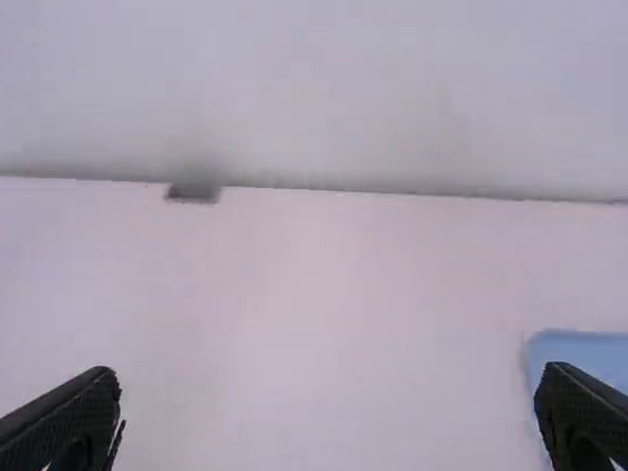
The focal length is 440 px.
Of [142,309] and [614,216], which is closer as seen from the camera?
[142,309]

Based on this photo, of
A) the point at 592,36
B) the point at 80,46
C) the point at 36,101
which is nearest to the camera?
the point at 592,36

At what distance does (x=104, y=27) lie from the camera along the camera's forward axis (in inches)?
17.25

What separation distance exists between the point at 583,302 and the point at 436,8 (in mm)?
339

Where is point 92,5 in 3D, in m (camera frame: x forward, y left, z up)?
(0.422, 0.213, 0.222)

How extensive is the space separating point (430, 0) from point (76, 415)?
427 mm

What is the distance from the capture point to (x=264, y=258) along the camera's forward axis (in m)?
0.492

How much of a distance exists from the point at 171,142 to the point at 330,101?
0.206m

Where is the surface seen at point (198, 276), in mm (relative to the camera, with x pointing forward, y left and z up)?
(477, 124, -44)

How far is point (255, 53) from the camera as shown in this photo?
448 millimetres

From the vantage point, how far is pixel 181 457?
365 millimetres

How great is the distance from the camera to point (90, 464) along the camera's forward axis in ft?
0.283

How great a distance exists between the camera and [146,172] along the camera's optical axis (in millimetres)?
586

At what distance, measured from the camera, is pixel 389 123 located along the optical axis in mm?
502

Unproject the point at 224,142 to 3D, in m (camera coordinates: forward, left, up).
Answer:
(0.540, 0.109, 0.114)

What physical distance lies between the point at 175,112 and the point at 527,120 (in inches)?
15.90

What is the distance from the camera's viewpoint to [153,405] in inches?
15.39

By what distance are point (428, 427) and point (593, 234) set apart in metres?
0.326

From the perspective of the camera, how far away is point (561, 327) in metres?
0.440

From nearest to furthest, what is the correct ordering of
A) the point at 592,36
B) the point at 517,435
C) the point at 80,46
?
the point at 517,435 < the point at 592,36 < the point at 80,46

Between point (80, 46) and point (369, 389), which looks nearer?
point (369, 389)

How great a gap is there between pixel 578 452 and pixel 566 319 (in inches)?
16.72
